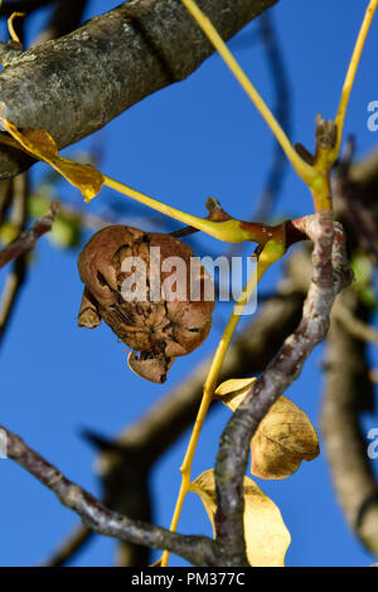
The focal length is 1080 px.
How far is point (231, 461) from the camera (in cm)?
25.7
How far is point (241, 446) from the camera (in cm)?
25.7
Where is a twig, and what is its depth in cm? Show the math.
Position in the image: (276, 382)
Opposite edges: (226, 563), (337, 226)
Size in the image = sqrt((337 - 226)^2 + (563 - 226)^2) = 355 px
Real size: about 8.6 cm
Depth = focal length * real size / size in the image = 1080 * 8.6 / 355 = 26.2 cm
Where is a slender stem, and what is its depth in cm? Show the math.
Position in the image: (214, 372)
Opposite edges: (161, 566), (270, 241)
Size in the image = sqrt((270 - 161)^2 + (566 - 241)^2) = 343 px
Real size: about 9.4 cm
Depth = focal length * real size / size in the image = 1080 * 9.4 / 343 = 29.6 cm
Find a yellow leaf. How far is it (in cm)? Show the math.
Position in the image: (275, 433)
Opposite edges: (231, 379), (299, 465)
Size in the image = sqrt((299 - 231)^2 + (465 - 379)^2) = 110 px
Real size: about 3.1 cm
Depth = focal length * real size / size in the image = 1080 * 3.1 / 110 = 30.4 cm
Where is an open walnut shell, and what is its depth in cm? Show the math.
Position in the image: (153, 310)
Opposite edges: (101, 231), (185, 354)
Size in the image = sqrt((185 - 101)^2 + (354 - 231)^2) = 149 px
Real size: about 4.3 cm
Depth = focal length * real size / size in the image = 1080 * 4.3 / 149 = 31.2 cm
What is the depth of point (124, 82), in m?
0.34
